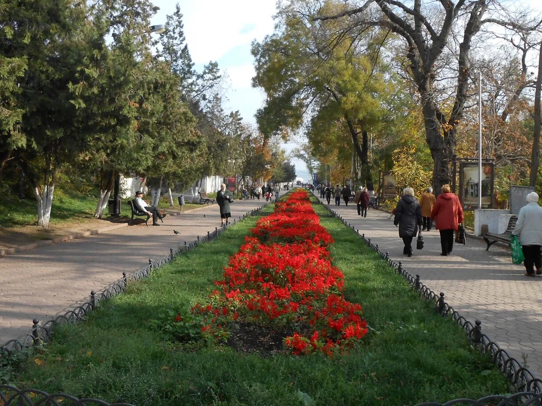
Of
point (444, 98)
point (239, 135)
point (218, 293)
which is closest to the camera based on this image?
point (218, 293)

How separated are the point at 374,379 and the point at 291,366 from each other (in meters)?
0.77

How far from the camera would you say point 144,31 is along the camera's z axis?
87.4 ft

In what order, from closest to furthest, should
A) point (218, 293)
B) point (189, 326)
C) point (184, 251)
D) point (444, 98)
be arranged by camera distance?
point (189, 326) < point (218, 293) < point (184, 251) < point (444, 98)

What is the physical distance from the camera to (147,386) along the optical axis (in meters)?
4.61

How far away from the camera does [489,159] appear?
20.6 metres

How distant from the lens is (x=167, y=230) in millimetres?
21662

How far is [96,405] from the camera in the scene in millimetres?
4330

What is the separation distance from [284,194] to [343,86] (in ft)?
125

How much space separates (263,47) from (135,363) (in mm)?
38296

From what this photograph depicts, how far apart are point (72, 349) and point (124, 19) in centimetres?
2267

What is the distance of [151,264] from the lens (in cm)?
1059

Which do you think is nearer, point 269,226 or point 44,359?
point 44,359

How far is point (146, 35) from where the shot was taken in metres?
27.8

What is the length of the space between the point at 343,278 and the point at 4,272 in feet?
21.8

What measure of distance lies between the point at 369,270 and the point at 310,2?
18627mm

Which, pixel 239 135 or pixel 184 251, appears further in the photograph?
pixel 239 135

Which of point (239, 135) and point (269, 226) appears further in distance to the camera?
point (239, 135)

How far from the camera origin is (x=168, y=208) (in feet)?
119

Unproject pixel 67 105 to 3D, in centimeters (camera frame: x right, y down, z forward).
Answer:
(-498, -240, 1404)

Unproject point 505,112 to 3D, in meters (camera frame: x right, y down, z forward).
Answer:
(12.57, -4.88, 30.53)

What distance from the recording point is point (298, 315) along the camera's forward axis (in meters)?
7.18

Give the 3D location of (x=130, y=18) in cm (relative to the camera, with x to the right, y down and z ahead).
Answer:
(-637, -840, 2591)
